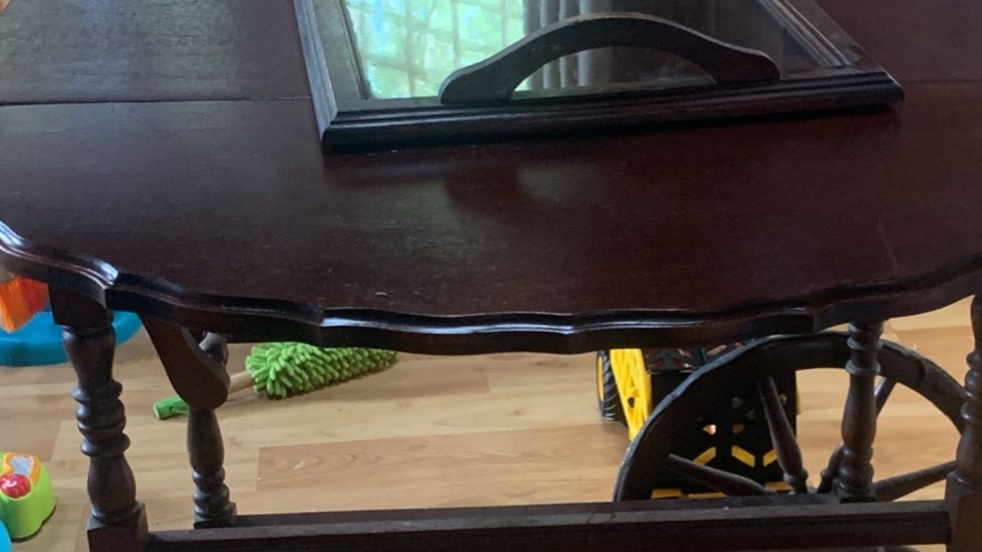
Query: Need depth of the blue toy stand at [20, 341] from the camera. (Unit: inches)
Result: 104.2 in, roughly.
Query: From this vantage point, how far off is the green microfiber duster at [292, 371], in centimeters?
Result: Roughly 259.7 cm from the viewpoint.
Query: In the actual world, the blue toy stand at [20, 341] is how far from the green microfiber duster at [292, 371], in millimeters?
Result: approx 301 mm
